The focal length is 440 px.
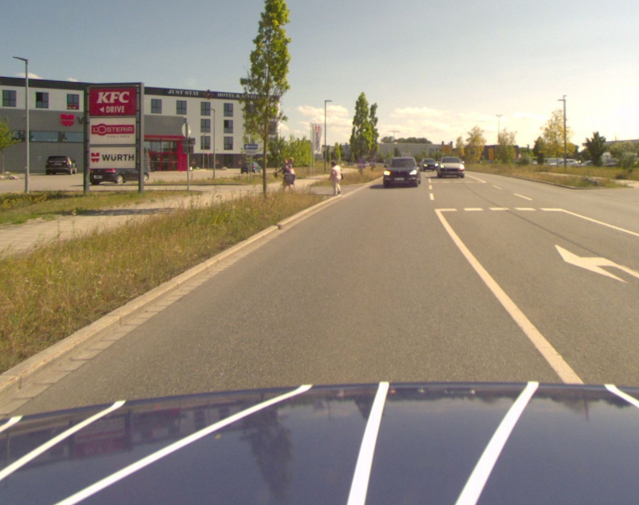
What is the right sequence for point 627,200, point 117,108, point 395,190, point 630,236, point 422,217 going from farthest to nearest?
1. point 395,190
2. point 117,108
3. point 627,200
4. point 422,217
5. point 630,236

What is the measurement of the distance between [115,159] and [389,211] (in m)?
11.3

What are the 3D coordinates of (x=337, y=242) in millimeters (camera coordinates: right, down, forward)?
(424, -224, 9154)

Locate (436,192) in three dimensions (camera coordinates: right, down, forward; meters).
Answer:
(5.57, -2.75, 20.15)

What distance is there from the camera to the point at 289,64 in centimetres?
1312

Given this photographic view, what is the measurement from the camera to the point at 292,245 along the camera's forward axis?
8.99 meters

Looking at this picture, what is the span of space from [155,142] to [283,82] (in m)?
48.5

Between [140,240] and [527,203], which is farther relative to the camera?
[527,203]

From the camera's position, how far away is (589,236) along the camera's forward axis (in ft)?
27.7

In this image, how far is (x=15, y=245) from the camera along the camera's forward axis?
9448 millimetres

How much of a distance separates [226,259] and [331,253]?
5.75 feet

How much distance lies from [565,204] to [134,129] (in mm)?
16608

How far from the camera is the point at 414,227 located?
1061 cm

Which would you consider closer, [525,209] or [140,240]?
[140,240]

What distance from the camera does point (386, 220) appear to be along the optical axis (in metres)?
11.8

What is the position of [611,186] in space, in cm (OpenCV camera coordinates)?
(1498, -313, 2049)

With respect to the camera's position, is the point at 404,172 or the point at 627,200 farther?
the point at 404,172

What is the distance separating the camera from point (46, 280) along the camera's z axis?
21.9 ft

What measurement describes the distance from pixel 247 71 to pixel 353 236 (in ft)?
23.3

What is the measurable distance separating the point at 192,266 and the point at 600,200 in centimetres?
1603

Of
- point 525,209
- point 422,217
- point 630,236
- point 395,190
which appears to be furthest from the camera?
point 395,190

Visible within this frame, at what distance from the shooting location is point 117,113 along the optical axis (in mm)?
17918

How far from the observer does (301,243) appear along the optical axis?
916 centimetres
